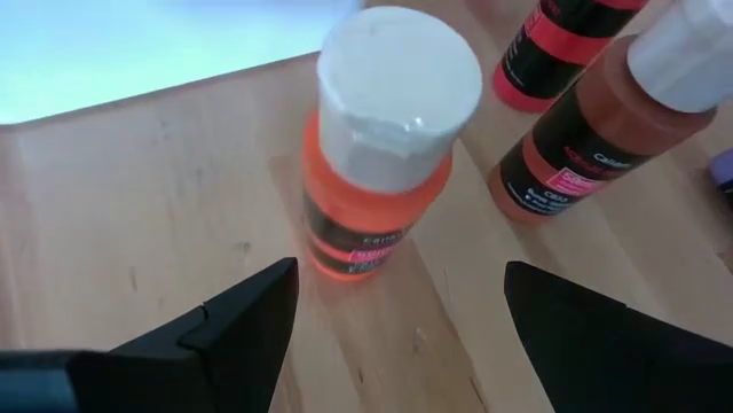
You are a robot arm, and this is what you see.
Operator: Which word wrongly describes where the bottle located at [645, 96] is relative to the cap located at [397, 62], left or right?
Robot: left
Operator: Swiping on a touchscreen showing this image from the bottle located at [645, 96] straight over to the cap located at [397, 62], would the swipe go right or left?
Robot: left
